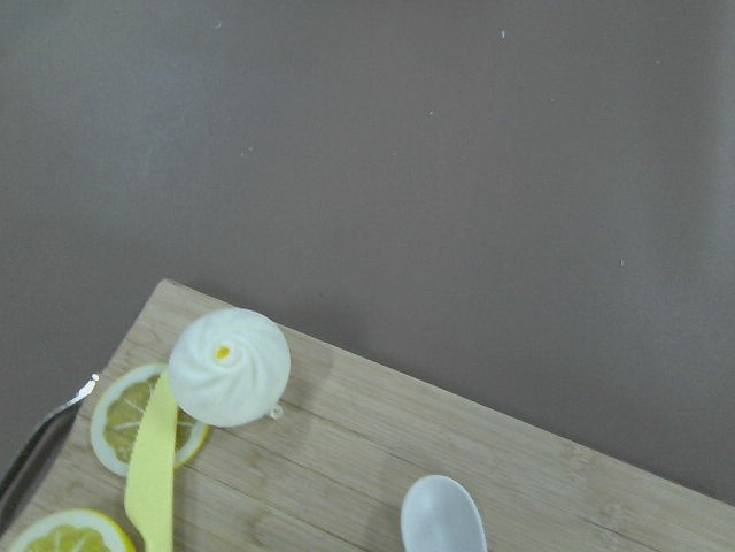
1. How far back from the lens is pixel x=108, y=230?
It's 337mm away.
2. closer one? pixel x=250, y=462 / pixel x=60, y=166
Pixel x=250, y=462 is the nearer one.
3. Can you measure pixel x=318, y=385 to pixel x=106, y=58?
About 301mm apart.
